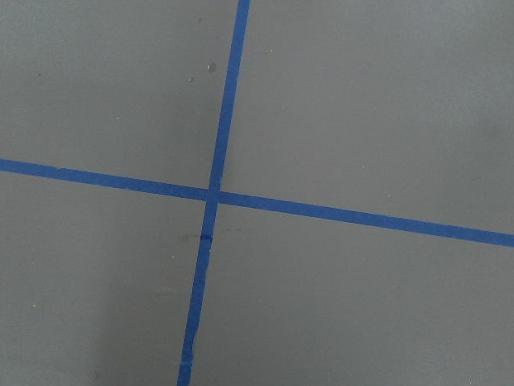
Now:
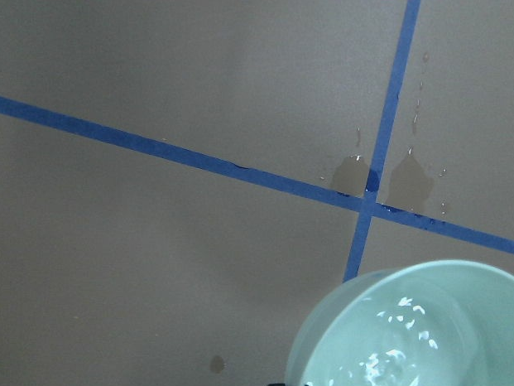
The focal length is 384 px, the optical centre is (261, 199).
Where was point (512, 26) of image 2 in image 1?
out of view
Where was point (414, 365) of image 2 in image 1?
out of view
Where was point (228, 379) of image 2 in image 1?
out of view
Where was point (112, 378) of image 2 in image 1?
out of view
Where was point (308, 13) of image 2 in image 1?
out of view
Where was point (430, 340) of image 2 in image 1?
out of view
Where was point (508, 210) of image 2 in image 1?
out of view
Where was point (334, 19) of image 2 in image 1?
out of view
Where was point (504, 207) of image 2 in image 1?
out of view
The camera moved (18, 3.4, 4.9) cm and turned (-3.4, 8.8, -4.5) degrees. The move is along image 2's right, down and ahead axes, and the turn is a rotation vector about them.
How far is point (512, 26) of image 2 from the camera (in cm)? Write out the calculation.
Same point in image 1: out of view, so can't triangulate
Depth by eye ≈ 32.6 cm
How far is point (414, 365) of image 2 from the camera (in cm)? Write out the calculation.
Same point in image 1: out of view, so can't triangulate
Depth by eye ≈ 19.7 cm
